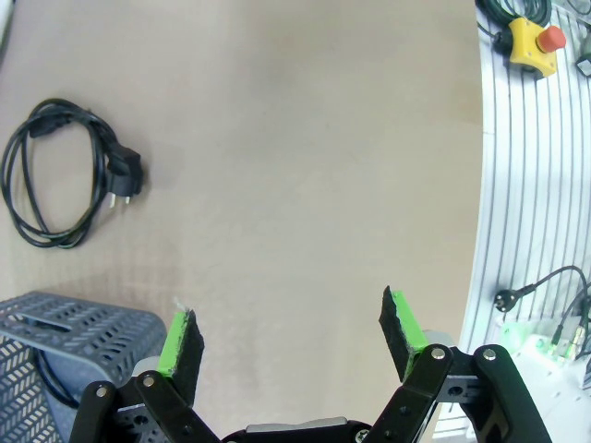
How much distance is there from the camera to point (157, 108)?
28.9cm

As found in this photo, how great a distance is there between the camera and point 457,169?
295 mm

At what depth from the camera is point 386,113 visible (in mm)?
289

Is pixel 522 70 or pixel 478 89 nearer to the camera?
pixel 478 89

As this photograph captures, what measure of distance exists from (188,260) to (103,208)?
4.16 inches

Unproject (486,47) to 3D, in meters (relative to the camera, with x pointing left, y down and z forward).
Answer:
(-0.300, -0.283, 0.417)

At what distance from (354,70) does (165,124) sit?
183mm

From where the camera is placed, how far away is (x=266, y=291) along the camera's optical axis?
308 millimetres

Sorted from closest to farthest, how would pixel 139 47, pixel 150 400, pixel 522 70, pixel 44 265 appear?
pixel 150 400
pixel 139 47
pixel 44 265
pixel 522 70

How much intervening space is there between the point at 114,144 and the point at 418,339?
0.291 meters

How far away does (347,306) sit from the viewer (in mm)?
310

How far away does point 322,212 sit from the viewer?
0.300 m

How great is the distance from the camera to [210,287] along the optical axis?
308 millimetres

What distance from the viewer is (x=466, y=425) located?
482mm

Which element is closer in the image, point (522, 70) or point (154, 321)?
point (154, 321)

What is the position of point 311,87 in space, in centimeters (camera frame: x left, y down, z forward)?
(-1.4, -12.6, 28.7)

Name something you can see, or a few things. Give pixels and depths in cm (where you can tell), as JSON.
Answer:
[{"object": "yellow stop button", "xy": [533, 41], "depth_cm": 35.8}, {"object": "cable", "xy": [60, 174]}]

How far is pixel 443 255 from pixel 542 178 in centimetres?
30.6
